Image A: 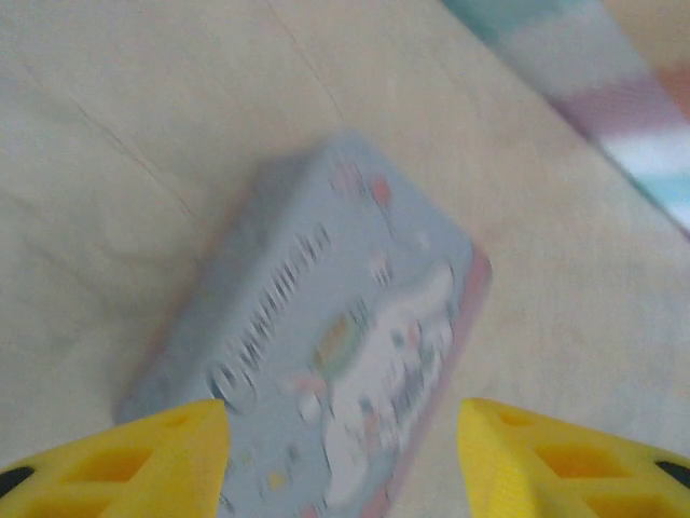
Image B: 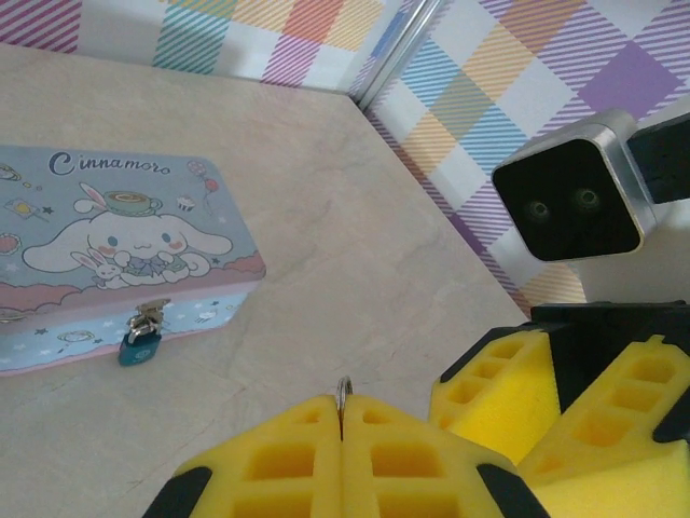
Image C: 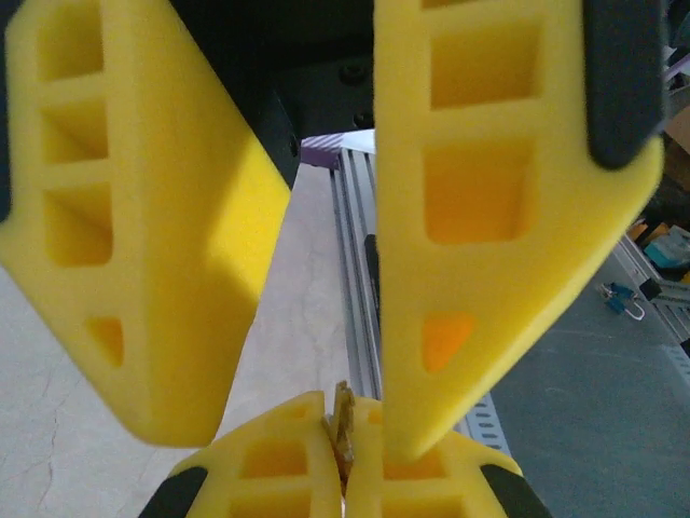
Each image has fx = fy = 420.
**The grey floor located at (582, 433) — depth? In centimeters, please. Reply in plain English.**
The distance between the camera and the grey floor located at (582, 433) comes out to 47 cm.

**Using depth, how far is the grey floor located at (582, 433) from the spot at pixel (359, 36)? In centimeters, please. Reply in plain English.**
The vector from the grey floor located at (582, 433) to the spot at pixel (359, 36) has a length of 52 cm.

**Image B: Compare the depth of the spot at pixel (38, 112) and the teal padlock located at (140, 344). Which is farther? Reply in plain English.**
In terms of distance to the camera, between the spot at pixel (38, 112) and the teal padlock located at (140, 344) the larger belongs to the spot at pixel (38, 112).

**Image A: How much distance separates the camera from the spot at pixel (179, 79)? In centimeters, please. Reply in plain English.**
The distance from the camera to the spot at pixel (179, 79) is 21 cm.

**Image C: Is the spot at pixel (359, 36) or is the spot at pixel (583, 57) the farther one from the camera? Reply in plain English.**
Checking the spot at pixel (359, 36) against the spot at pixel (583, 57), the farther from the camera turns out to be the spot at pixel (359, 36).

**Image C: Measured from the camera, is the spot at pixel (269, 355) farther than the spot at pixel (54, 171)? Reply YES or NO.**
YES

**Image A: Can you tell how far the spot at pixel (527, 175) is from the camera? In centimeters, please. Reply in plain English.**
Measured from the camera, the spot at pixel (527, 175) is 37 cm away.

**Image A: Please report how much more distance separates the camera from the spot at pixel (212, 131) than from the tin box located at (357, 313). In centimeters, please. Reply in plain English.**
From the viewpoint, the spot at pixel (212, 131) is farther than the tin box located at (357, 313) by approximately 3 cm.

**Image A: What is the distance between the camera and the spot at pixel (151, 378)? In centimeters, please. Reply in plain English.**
The camera sees the spot at pixel (151, 378) at a depth of 20 cm.

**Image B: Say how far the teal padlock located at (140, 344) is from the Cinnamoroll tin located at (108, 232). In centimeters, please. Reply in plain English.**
Taking depth into account, the teal padlock located at (140, 344) and the Cinnamoroll tin located at (108, 232) are 8 cm apart.

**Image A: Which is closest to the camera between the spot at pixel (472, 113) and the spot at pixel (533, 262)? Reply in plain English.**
Comparing the spot at pixel (472, 113) and the spot at pixel (533, 262), the smaller distance from the camera belongs to the spot at pixel (472, 113).

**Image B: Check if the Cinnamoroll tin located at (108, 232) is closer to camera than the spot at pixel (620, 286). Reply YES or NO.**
NO

